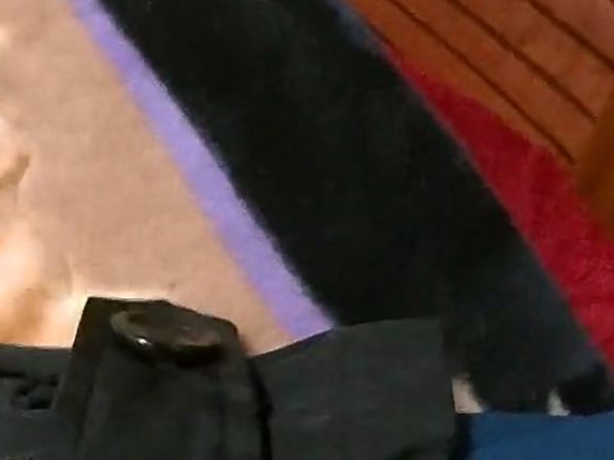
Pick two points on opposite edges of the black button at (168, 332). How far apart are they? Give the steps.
Actual size ≈ 2.4 cm
Endpoints: (112, 321), (223, 343)
Size in pixels = √((223 - 112)² + (343 - 321)²) = 113 px
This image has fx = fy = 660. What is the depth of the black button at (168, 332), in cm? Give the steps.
Depth = focal length × actual size / size in pixels = 660 × 2.4 / 113 = 14.0 cm
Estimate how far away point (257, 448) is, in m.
0.124
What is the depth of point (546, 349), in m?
0.188
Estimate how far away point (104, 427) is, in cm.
12.3
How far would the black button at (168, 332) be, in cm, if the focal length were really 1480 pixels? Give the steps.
Depth = focal length × actual size / size in pixels = 1480 × 2.4 / 113 = 31.4 cm
